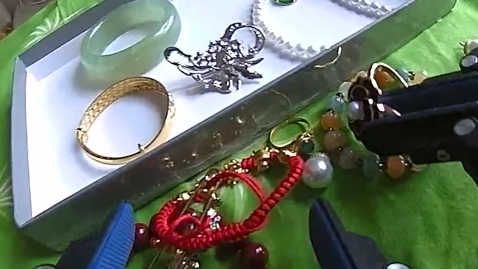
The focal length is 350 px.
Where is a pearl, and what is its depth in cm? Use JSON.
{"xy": [318, 170], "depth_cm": 14.1}
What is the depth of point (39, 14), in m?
0.360
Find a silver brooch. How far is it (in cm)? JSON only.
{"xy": [218, 67], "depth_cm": 19.5}
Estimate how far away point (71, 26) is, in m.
0.255
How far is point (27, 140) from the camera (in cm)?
19.5
